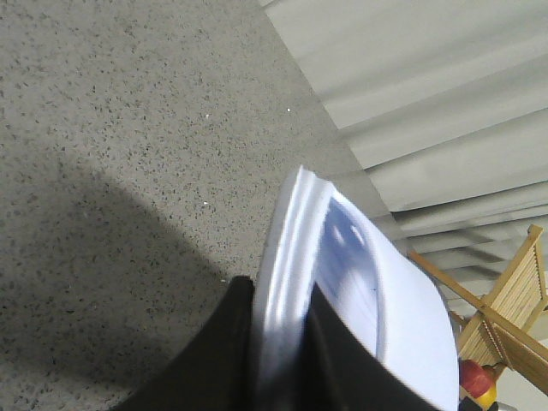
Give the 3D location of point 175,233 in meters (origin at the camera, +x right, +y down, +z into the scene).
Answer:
(-0.068, 0.031, 0.292)

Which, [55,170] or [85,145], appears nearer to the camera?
[55,170]

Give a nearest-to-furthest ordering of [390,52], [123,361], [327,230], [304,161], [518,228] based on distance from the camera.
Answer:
[327,230], [123,361], [304,161], [390,52], [518,228]

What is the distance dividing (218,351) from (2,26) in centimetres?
21.9

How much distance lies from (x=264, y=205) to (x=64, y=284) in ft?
0.745

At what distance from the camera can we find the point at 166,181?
0.972 feet

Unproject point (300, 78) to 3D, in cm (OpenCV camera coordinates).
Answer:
(3.8, -15.8, 60.5)

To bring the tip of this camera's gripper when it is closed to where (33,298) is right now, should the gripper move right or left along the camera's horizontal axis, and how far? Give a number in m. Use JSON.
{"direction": "left", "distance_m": 0.110}

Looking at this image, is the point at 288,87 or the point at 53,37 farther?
the point at 288,87

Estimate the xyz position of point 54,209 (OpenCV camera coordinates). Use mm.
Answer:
(-112, 11, 216)

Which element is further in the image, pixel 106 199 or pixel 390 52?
pixel 390 52

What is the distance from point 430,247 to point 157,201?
1.000m

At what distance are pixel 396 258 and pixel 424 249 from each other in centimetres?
107.3

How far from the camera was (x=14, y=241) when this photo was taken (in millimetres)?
194

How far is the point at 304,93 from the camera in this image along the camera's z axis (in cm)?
60.0

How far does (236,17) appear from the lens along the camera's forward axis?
1.519ft

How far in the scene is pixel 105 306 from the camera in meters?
0.229

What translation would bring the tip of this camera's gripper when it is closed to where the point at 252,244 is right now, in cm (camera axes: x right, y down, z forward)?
(-2.0, 1.7, 26.0)

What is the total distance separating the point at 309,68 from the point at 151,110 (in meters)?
0.376

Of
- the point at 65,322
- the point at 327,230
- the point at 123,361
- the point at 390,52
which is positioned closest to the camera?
the point at 327,230

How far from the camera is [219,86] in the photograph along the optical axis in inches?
15.52

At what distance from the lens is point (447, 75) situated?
2.071ft

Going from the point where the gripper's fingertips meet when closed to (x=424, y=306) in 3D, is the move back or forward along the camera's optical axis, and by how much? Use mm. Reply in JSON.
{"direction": "forward", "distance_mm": 33}

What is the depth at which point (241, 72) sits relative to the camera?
44.2 centimetres

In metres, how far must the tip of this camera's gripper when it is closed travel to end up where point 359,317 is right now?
0.060

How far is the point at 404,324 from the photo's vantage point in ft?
0.427

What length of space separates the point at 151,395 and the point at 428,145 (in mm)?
767
